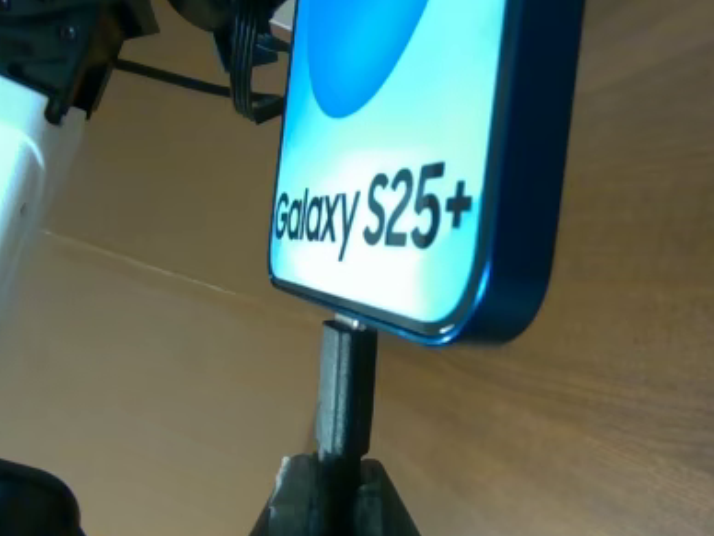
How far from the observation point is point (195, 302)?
85.2 centimetres

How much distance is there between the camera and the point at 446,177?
64mm

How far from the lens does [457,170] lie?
2.44 inches

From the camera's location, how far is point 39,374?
0.799 meters

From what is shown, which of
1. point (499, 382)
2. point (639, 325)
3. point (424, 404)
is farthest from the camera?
point (424, 404)

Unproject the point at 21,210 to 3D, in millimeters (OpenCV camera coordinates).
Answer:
(-125, -21, 219)

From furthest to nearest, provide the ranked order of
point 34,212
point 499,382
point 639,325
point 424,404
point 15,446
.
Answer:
point 15,446, point 424,404, point 499,382, point 639,325, point 34,212

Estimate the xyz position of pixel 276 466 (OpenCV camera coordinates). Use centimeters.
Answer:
(-11.8, 29.1, 87.4)

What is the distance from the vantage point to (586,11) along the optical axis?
22.34 inches

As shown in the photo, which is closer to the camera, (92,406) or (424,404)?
(424,404)

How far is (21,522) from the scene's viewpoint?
0.939 feet

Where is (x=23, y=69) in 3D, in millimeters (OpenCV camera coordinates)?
(-113, -67, 199)

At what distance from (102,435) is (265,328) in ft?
0.875

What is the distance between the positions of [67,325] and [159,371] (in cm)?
13.9

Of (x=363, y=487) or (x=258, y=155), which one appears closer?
(x=363, y=487)

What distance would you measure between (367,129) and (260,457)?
2.792 feet

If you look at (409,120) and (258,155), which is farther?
(258,155)

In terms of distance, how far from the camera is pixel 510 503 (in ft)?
1.442

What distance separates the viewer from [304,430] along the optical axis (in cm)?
88.7

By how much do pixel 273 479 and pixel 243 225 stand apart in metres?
0.374

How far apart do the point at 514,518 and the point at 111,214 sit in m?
0.659

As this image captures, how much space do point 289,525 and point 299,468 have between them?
0.017 meters

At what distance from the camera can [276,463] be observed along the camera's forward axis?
0.874 metres
